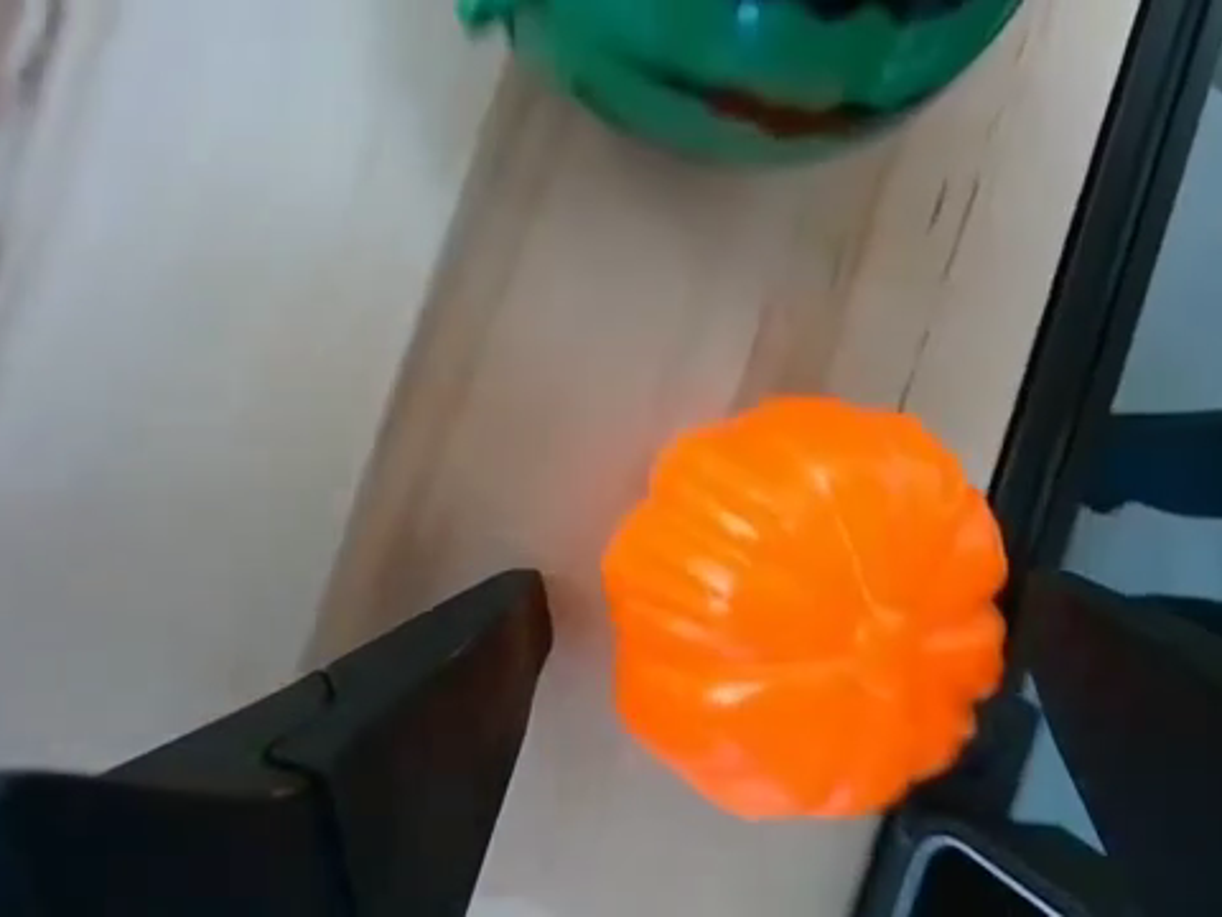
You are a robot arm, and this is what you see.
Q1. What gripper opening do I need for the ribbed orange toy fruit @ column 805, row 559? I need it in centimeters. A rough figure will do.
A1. My estimate is 5 centimeters.

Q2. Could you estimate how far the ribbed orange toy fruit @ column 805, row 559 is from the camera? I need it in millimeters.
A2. I'd estimate 91 millimeters.

